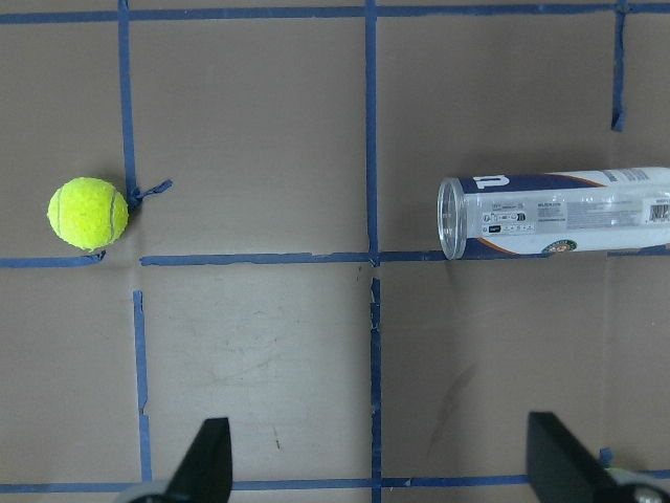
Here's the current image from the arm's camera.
Query: Of pixel (478, 228) and pixel (185, 408), which has the smaller depth?
Result: pixel (478, 228)
Query: How much distance separates the camera from pixel (529, 72)?
Result: 47.5 cm
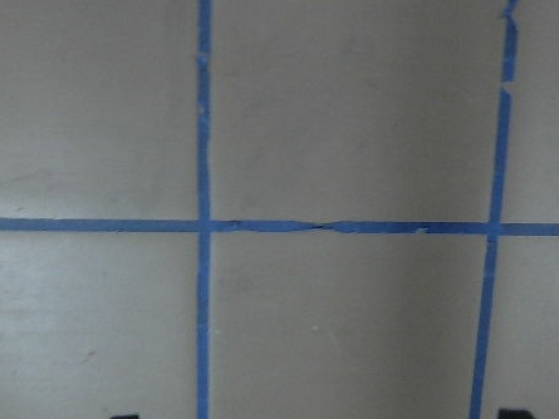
Query: How much distance separates the camera from pixel (128, 119)?
Result: 44.7 cm
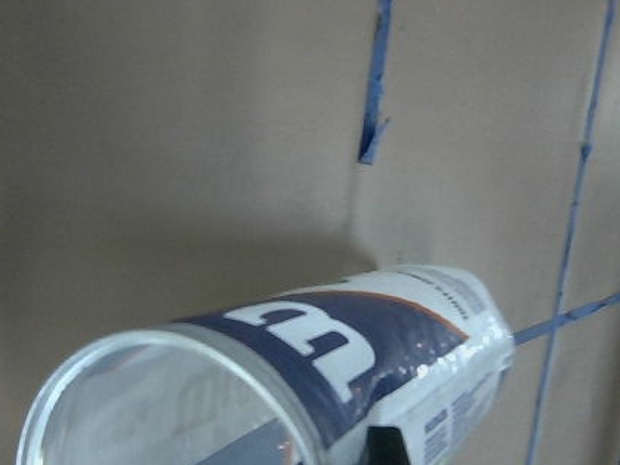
Query: How much distance separates the camera from pixel (366, 6)?
Result: 30.9 cm
